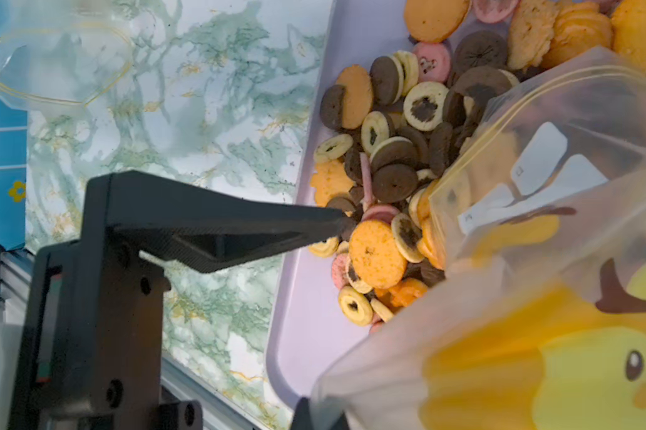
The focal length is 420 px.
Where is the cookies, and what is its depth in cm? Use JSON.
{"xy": [395, 180], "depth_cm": 25.9}
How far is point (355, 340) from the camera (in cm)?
32.1
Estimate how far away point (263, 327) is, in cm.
36.9
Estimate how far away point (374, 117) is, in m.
0.274
